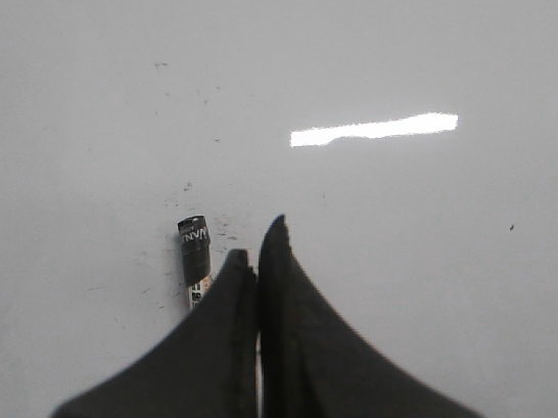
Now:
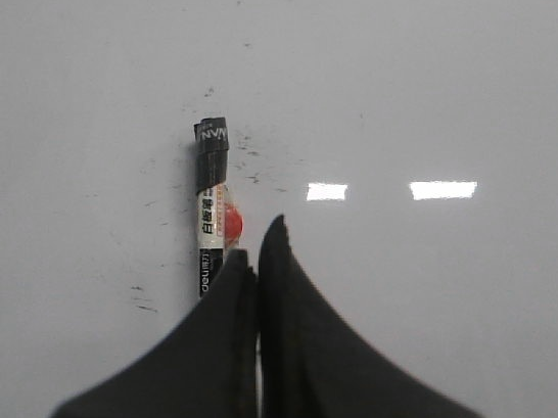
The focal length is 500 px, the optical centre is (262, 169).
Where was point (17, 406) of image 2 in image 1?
out of view
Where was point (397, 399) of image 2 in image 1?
on the gripper
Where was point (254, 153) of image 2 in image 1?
[233, 238]
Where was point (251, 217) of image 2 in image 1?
hidden
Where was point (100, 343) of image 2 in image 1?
hidden
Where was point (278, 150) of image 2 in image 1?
[253, 233]
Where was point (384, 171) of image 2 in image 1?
[344, 245]
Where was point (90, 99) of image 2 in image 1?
[84, 200]
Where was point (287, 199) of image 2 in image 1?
hidden
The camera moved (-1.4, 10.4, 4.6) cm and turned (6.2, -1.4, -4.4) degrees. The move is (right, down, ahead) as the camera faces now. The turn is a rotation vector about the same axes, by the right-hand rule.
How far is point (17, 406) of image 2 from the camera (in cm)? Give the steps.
Match in image 1: out of view, so can't triangulate
Depth by eye ~ 29.9 cm
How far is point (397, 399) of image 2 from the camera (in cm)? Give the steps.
Match in image 1: it moves with the camera, so can't triangulate
Depth by eye ~ 6.3 cm
